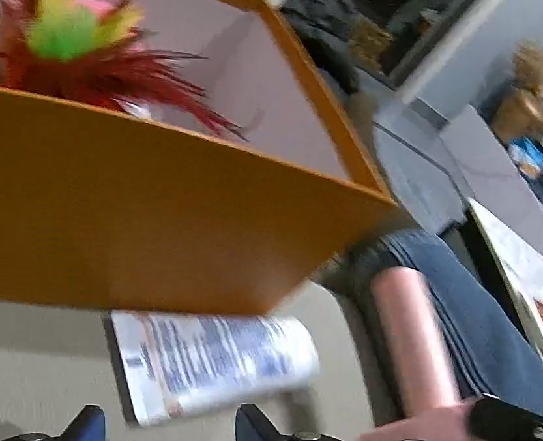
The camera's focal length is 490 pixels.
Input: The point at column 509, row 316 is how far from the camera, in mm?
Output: Roughly 710 mm from the viewpoint.
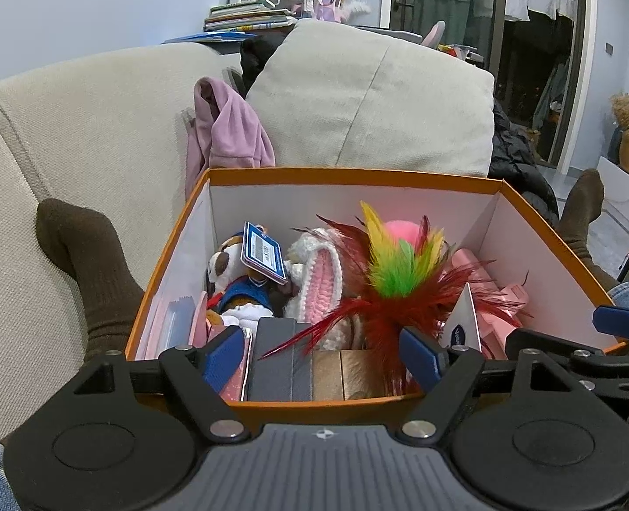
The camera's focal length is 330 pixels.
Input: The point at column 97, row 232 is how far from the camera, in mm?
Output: Roughly 220 mm from the viewpoint.
